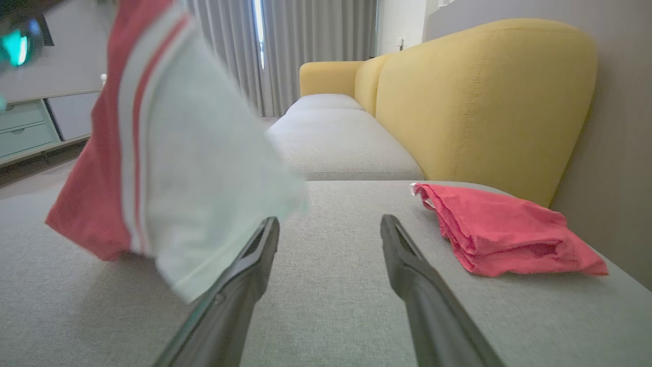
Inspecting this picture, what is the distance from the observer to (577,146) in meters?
0.58

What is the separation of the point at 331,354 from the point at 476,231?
0.629 feet

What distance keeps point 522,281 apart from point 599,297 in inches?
2.93

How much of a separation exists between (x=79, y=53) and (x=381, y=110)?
292.8cm

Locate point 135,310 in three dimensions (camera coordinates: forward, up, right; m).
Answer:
(0.221, -0.096, -0.172)

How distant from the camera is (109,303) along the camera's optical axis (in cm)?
22.6

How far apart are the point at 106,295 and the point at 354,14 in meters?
3.79

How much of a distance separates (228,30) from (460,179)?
3684 mm

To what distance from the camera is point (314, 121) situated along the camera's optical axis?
1121mm

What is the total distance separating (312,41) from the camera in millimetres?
3207

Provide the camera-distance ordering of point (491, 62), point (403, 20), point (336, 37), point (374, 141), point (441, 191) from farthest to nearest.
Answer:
point (336, 37)
point (403, 20)
point (374, 141)
point (491, 62)
point (441, 191)

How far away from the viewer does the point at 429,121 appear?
0.71 m

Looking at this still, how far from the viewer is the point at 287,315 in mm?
219

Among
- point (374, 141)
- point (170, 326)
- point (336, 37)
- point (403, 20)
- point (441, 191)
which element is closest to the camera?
point (170, 326)

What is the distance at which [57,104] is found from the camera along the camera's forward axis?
175.9cm

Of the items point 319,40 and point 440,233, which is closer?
point 440,233

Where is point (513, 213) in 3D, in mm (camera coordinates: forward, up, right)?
(280, -11, 211)

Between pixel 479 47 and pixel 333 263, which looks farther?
pixel 479 47

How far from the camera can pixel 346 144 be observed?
77.9 cm

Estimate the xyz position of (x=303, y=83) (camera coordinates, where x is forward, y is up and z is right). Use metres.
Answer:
(2.694, 1.292, -0.249)

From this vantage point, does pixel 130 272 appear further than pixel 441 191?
No

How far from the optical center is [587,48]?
0.49 meters

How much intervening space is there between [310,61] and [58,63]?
100.96 inches
